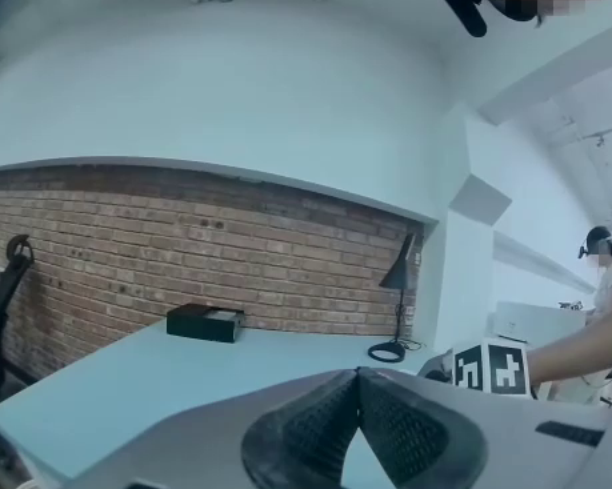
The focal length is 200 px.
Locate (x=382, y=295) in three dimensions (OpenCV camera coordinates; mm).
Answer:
(391, 263, 978)

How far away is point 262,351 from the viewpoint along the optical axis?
25.59 inches

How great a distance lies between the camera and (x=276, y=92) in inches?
35.52

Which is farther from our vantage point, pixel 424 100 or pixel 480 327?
pixel 424 100

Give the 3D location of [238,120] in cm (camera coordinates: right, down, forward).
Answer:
(-32.0, -55.3, 86.4)

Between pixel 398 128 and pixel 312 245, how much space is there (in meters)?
0.785

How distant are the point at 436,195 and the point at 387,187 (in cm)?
31.4

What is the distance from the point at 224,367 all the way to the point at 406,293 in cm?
93.5

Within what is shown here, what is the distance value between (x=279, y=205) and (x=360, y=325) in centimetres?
71.6

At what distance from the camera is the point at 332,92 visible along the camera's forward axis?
0.938 meters

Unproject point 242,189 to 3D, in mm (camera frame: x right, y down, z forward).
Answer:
(-304, -258, 968)

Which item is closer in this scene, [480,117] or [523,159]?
[480,117]

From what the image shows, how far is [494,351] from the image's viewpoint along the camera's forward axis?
0.421 ft

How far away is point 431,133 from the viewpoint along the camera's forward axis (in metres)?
0.993

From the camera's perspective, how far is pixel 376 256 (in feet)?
3.284

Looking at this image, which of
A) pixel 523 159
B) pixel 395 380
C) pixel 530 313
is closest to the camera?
pixel 395 380

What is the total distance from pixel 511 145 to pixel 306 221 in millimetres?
1866

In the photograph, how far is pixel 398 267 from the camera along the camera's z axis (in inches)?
28.59

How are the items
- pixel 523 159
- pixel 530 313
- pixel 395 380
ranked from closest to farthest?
pixel 395 380 → pixel 530 313 → pixel 523 159

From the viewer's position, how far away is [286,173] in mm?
859

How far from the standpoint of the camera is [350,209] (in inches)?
40.03

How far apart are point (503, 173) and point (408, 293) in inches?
35.70

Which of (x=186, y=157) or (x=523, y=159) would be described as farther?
(x=523, y=159)
